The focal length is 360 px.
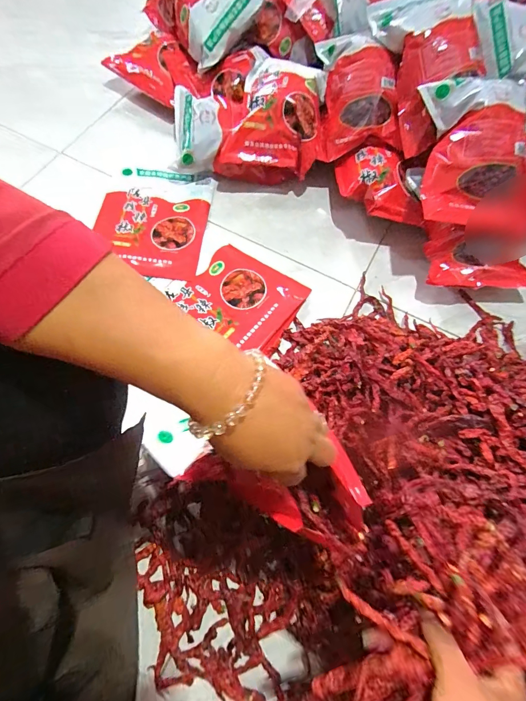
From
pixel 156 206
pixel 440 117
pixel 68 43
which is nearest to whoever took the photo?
pixel 440 117

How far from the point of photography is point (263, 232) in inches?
32.87

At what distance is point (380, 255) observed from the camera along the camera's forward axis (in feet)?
2.62

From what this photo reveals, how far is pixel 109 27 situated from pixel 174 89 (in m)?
0.40

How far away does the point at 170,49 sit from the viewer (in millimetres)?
896

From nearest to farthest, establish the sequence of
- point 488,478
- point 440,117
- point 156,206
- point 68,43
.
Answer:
point 488,478 → point 440,117 → point 156,206 → point 68,43

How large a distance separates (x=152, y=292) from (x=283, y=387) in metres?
0.12

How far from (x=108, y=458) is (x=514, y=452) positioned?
525 millimetres

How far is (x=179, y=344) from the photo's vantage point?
0.741 feet

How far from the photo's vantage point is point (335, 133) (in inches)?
31.29

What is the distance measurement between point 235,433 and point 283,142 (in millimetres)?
738

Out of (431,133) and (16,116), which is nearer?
(431,133)

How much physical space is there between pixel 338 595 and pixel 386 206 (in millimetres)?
701

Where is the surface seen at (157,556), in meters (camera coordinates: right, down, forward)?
(-0.164, 0.321, 0.562)

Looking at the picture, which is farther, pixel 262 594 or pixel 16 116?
pixel 16 116

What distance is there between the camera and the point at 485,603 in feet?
1.03

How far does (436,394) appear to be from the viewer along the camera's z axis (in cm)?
56.3

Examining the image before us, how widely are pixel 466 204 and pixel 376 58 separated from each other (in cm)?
36.0

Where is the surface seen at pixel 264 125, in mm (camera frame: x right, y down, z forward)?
(4, -475, 756)

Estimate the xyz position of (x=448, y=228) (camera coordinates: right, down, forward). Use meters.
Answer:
(0.381, -0.251, 0.736)

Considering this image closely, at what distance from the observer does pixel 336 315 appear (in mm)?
750

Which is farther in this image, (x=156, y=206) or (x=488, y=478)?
(x=156, y=206)

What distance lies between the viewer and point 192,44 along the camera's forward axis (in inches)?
35.05
